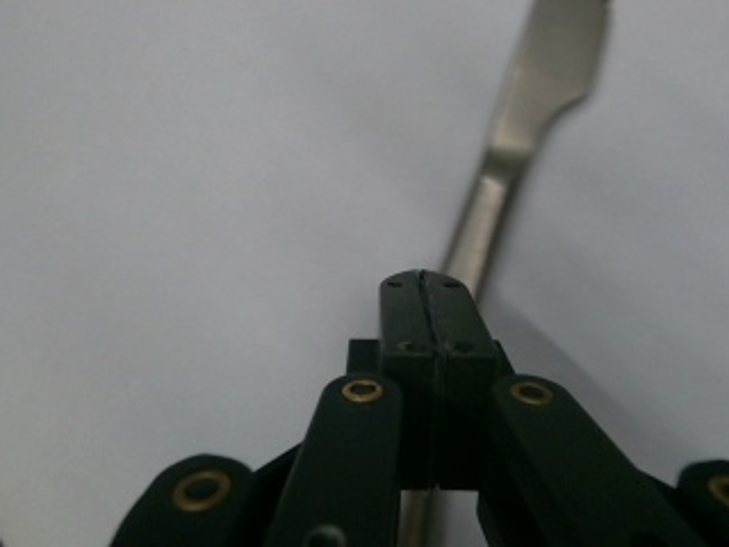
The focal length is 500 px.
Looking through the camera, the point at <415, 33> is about one hundred thirty-seven millimetres away.
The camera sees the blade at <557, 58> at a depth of one hundred twenty-nine millimetres.
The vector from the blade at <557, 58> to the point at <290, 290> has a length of ninety-two millimetres.
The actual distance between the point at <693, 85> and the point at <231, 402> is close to one hundred thirty-nine millimetres.
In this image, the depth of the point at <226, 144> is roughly one hundred thirty-seven millimetres.
